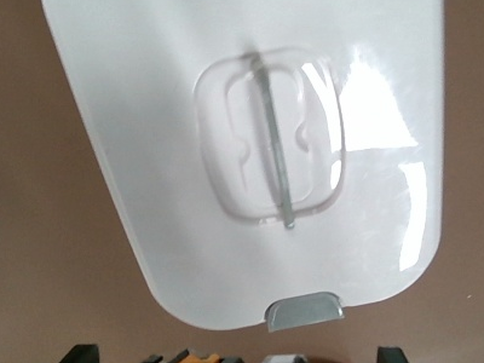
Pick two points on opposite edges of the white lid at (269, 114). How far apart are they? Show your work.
Actual size ≈ 24.0 cm
Edge pixels: (81, 114), (442, 114)
Size in the image = 442 - 81 = 361 px
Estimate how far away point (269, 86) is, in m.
0.29
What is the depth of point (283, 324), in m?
0.39
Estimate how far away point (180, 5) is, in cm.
27.3
